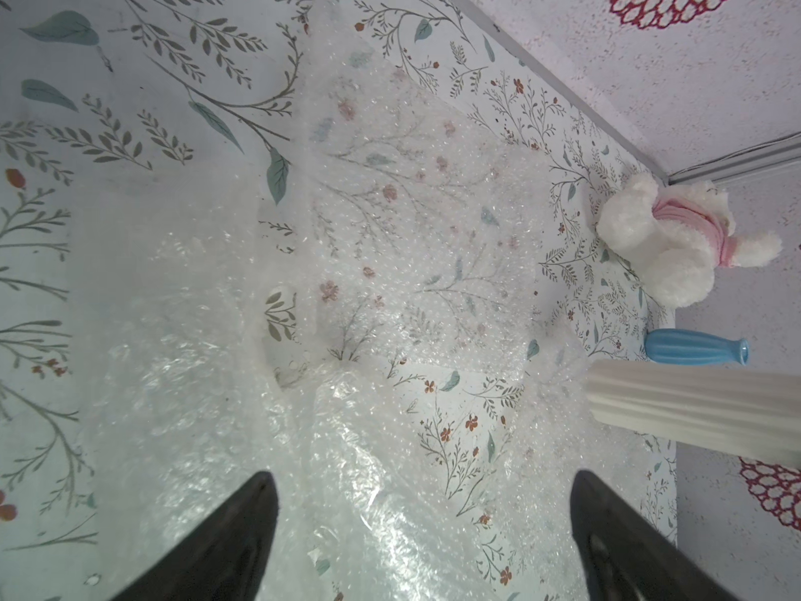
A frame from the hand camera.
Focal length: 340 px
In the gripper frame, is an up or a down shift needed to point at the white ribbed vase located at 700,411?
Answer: down
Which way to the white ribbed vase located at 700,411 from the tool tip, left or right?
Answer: right
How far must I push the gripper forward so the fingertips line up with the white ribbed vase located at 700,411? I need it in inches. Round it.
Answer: 5
